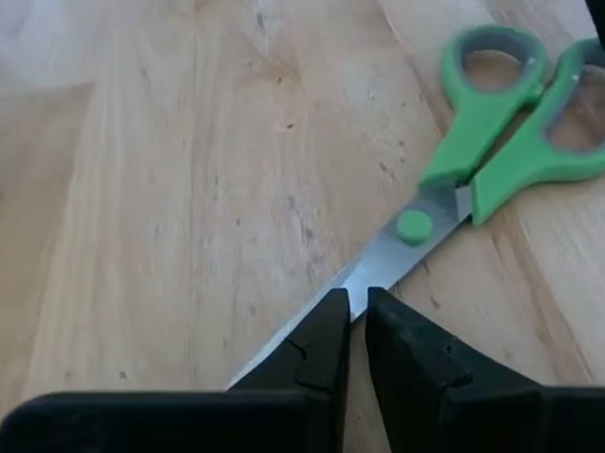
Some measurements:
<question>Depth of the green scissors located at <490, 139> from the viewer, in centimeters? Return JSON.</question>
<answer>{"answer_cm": 12.0}</answer>
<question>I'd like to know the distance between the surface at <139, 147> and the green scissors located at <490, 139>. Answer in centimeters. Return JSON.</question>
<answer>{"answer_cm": 12.0}</answer>
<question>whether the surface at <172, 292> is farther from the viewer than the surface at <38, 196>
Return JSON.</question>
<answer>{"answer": false}</answer>
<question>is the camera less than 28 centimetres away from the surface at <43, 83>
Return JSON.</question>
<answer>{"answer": true}</answer>
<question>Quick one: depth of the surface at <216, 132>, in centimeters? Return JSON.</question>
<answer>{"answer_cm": 14.9}</answer>
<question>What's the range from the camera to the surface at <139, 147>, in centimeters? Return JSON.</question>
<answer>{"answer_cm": 15.1}</answer>
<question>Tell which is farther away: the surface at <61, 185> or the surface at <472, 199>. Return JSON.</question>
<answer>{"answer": "surface at <61, 185>"}</answer>
